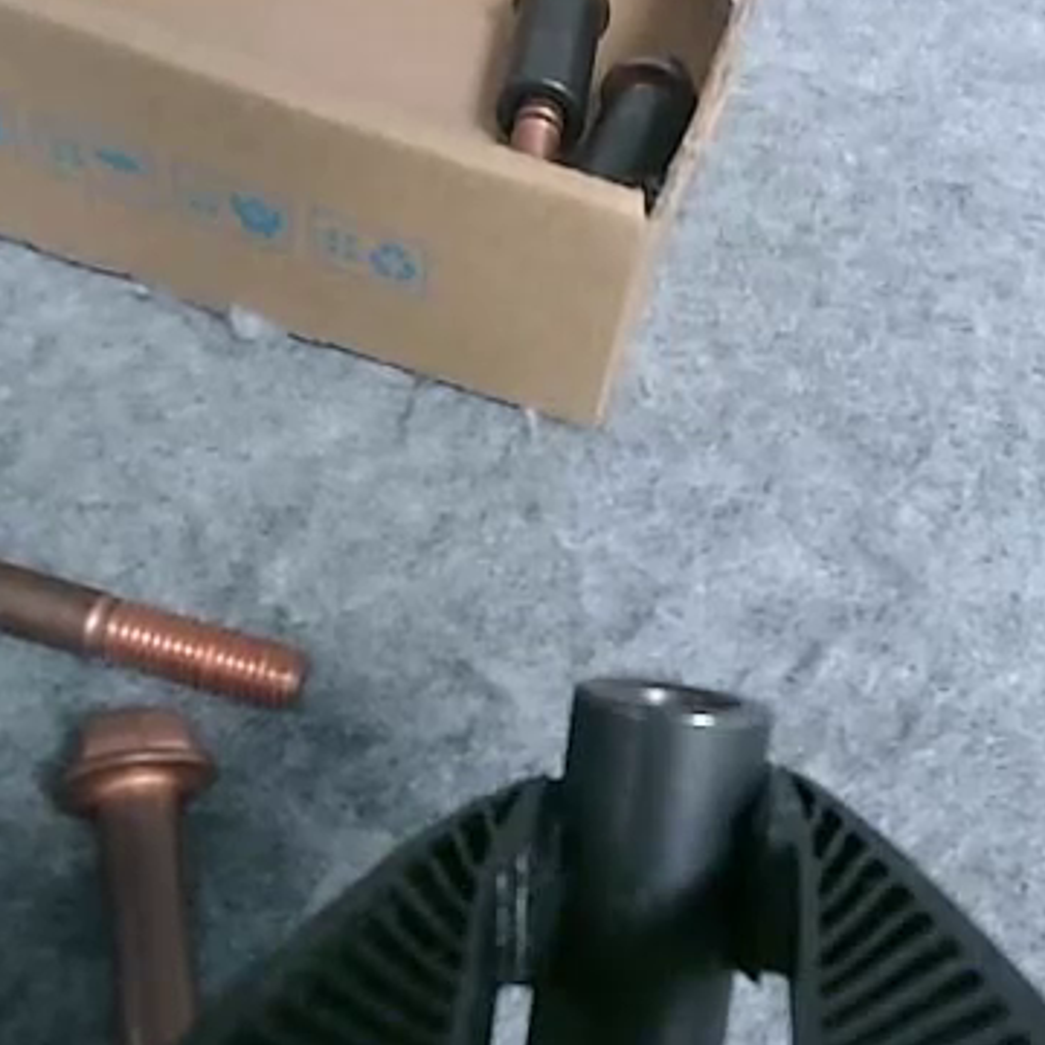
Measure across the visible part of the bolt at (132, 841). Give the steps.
Actual span ~ 3.9 cm
Edges: (119, 1019), (142, 709)
Span in the image = sqrt((142 - 119)**2 + (1019 - 709)**2) = 311 px
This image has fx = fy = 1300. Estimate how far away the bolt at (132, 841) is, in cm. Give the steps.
Depth = focal length * actual span / span in the image = 1300 * 3.9 / 311 = 16.3 cm
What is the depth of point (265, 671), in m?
0.186
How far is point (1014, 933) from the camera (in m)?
0.196
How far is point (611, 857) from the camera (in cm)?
11.9
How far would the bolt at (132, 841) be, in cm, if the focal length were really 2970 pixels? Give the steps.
Depth = focal length * actual span / span in the image = 2970 * 3.9 / 311 = 37.2 cm
